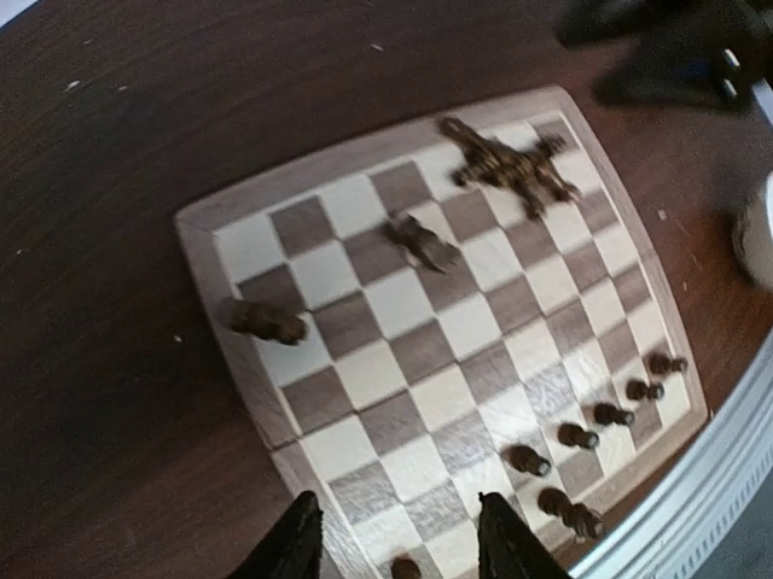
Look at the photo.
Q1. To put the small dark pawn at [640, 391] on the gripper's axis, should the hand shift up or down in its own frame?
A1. down

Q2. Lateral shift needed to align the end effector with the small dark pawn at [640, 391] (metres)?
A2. right by 0.16 metres

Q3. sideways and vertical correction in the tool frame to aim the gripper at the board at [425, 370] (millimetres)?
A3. right by 13 millimetres / down by 37 millimetres

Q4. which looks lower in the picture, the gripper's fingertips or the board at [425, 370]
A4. the gripper's fingertips

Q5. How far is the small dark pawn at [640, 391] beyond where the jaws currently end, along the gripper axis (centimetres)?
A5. approximately 12 centimetres

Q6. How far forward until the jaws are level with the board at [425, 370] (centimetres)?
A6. approximately 12 centimetres

